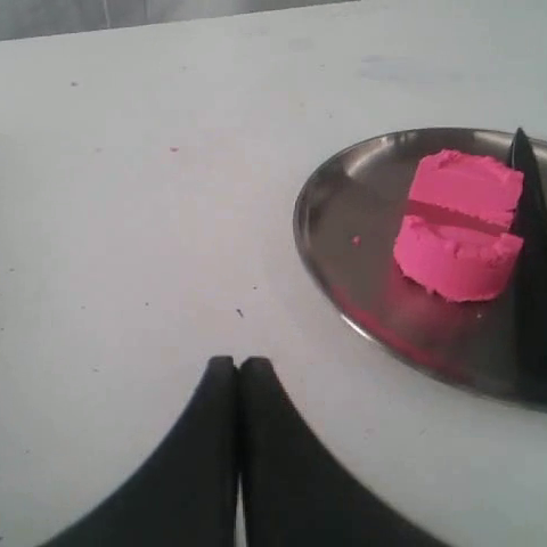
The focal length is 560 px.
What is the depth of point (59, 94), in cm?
53.2
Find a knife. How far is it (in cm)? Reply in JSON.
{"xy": [540, 286], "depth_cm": 33.6}
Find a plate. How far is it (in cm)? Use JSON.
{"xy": [348, 205], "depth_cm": 39.2}
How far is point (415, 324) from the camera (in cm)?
31.4
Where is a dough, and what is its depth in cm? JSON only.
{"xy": [452, 260], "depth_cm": 31.4}
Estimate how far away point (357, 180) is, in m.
0.412
